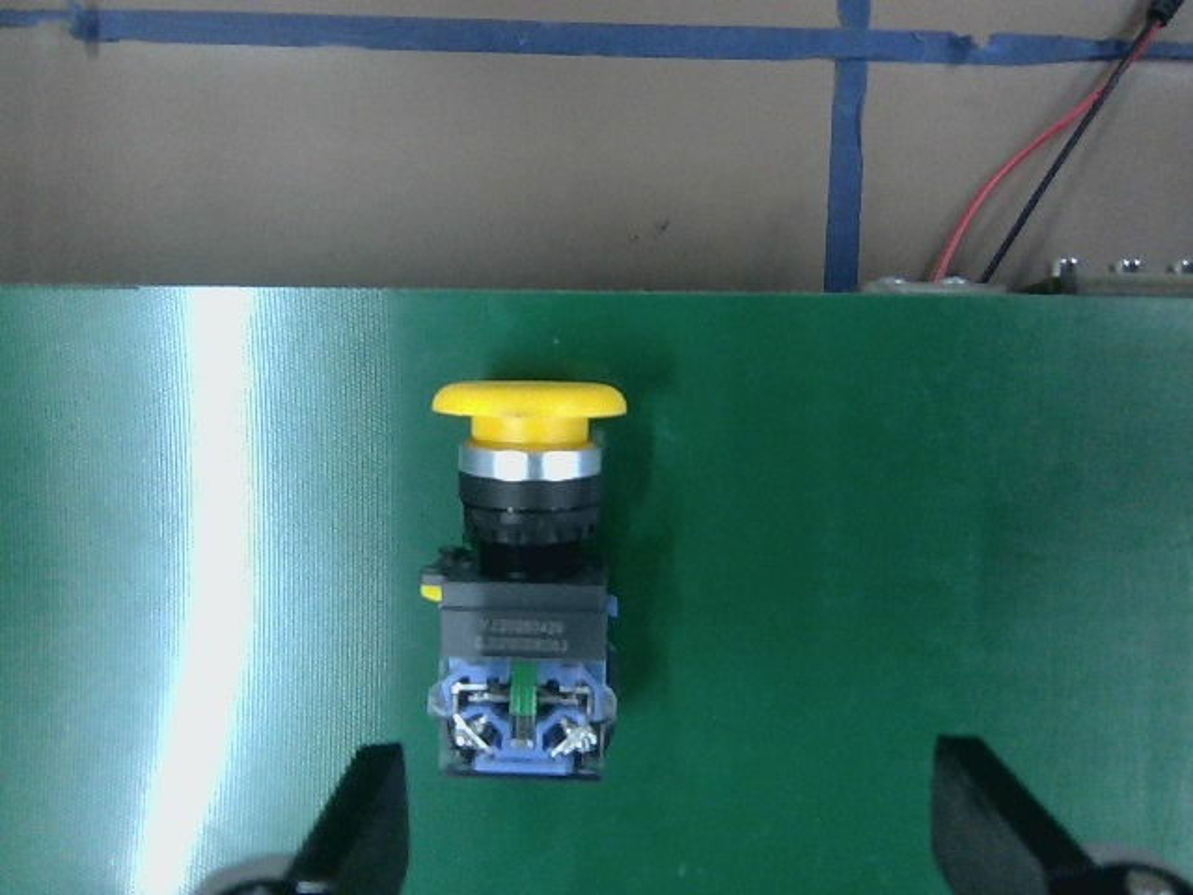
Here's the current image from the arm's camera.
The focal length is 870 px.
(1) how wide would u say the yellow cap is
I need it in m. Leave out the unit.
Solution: 0.015
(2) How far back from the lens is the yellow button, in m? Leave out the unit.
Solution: 0.176
